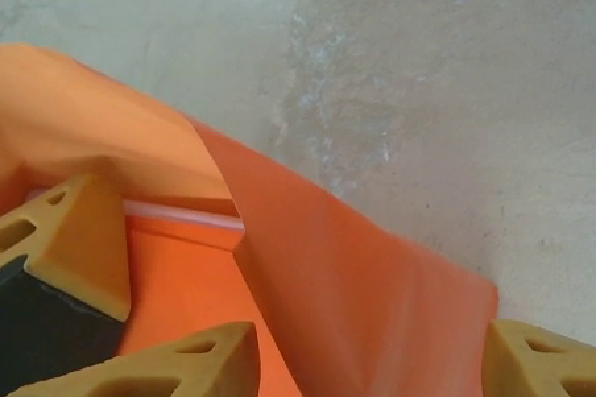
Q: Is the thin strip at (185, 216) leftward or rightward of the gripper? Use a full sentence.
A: Relative to my fingers, the thin strip at (185, 216) is on my left.
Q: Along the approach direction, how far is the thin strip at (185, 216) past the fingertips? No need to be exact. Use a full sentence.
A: To be level with the thin strip at (185, 216), the gripper must still advance 5cm.
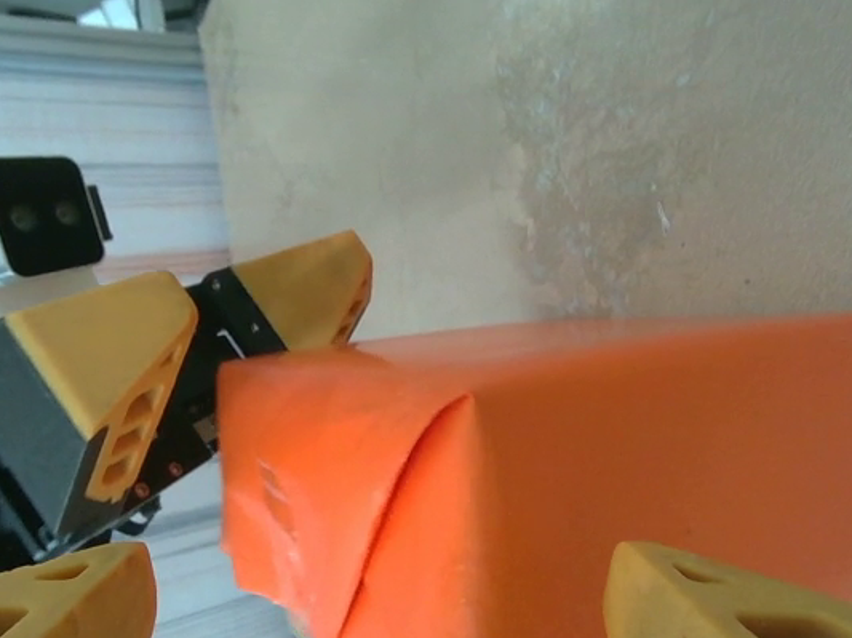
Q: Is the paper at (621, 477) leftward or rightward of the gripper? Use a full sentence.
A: Relative to my fingers, the paper at (621, 477) is on my right.
